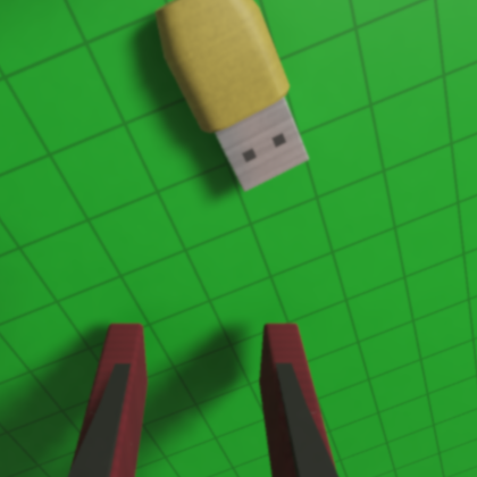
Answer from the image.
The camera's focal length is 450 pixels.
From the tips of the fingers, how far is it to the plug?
54 mm

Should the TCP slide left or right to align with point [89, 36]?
Left

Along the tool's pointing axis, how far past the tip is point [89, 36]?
6 mm

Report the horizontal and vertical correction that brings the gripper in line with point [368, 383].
40 mm right, then 22 mm down

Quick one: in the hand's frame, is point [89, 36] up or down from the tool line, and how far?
58 mm up

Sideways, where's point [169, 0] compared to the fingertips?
5 mm left

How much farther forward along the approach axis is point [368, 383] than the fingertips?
12 mm

